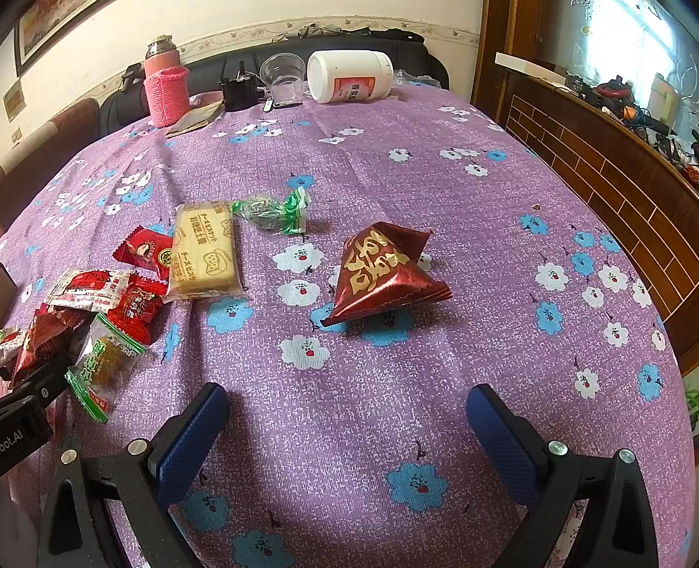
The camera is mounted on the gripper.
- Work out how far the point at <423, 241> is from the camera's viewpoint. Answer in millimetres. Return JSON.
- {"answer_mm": 138}
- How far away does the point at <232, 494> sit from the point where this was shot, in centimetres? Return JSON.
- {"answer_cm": 8.2}
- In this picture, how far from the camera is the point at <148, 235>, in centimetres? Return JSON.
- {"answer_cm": 15.7}
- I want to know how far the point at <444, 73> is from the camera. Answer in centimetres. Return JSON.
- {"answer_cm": 109.9}
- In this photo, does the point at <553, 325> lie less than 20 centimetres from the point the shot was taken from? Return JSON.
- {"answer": true}
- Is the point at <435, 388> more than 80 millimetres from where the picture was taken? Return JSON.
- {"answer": true}
